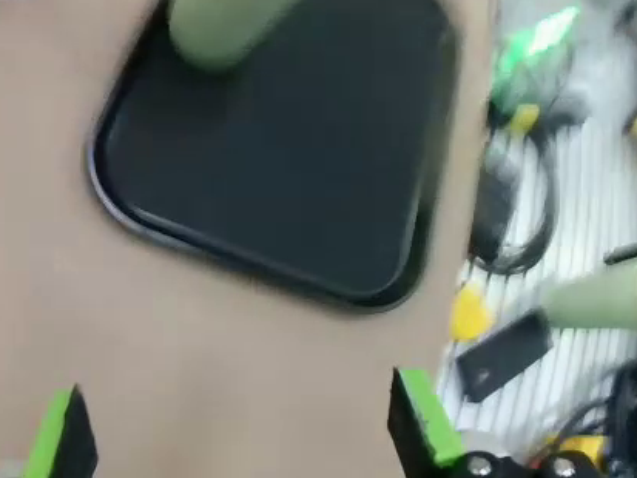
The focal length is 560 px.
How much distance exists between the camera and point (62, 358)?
1.036 feet

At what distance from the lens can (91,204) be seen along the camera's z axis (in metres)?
0.340

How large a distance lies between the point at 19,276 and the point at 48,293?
0.022 meters

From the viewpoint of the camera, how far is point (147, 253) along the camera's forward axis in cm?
35.1

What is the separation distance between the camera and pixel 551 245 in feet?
2.377

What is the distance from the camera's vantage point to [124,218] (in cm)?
34.0

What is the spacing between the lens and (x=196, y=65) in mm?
386

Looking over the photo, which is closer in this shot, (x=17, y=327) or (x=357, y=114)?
(x=17, y=327)

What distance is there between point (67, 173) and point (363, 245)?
0.218 m

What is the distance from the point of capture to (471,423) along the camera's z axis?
0.609m

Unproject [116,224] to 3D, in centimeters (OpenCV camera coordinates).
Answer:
(-13.0, -0.9, 34.5)

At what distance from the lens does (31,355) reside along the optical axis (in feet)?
1.009

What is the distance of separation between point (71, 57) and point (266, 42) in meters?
0.150

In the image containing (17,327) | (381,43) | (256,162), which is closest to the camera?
(17,327)

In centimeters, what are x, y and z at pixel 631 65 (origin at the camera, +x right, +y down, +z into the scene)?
(61.7, -31.9, 93.3)

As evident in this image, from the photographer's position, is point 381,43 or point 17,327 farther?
point 381,43

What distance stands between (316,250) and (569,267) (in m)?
0.488

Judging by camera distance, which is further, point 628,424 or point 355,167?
point 628,424

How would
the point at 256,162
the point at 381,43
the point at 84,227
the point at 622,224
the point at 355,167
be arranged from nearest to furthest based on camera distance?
1. the point at 84,227
2. the point at 256,162
3. the point at 355,167
4. the point at 381,43
5. the point at 622,224

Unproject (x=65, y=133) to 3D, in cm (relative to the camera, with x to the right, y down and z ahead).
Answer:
(-16.7, -6.9, 33.9)

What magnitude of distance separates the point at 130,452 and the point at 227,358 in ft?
0.294

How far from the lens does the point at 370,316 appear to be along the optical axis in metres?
0.415

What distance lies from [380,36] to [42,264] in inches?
13.22
